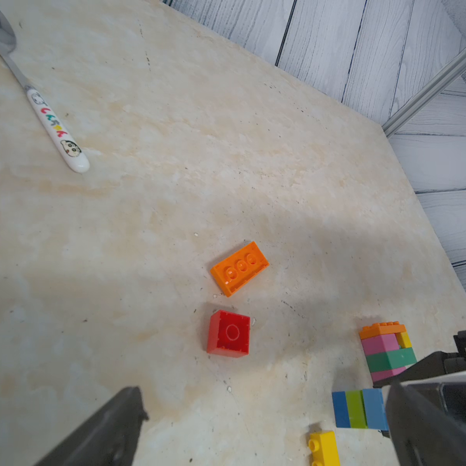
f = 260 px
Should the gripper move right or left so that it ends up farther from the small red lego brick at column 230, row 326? Right
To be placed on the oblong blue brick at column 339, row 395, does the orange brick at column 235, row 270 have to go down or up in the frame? Down
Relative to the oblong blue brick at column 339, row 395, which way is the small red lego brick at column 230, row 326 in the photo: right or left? Left
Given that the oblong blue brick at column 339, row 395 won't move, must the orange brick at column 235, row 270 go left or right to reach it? Right
